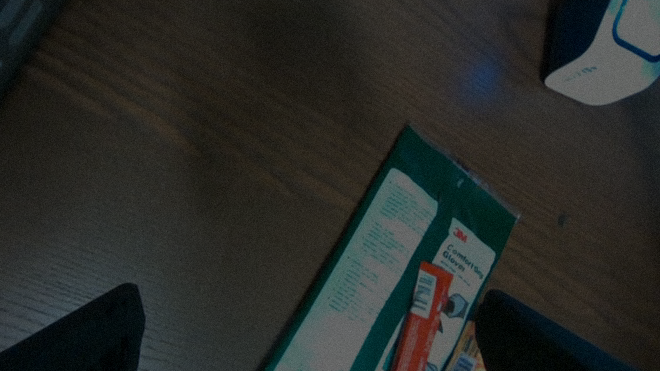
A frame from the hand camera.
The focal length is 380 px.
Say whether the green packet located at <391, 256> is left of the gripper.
Nope

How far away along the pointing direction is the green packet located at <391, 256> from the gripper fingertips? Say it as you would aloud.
Seventeen centimetres

